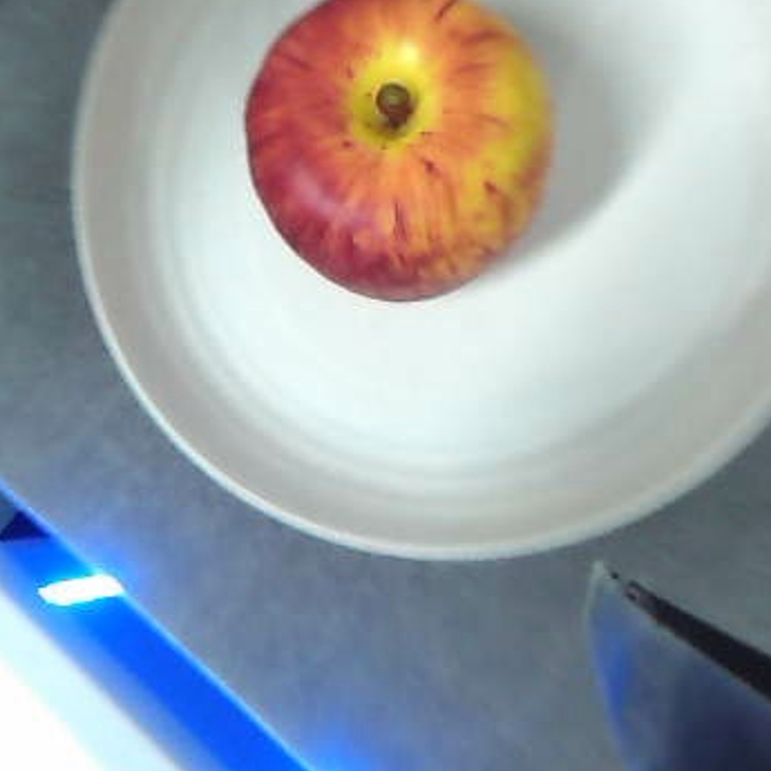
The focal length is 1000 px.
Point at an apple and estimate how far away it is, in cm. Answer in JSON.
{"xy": [396, 108], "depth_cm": 21.6}
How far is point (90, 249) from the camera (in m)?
0.288
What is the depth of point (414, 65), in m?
0.215
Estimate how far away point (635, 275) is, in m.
0.261
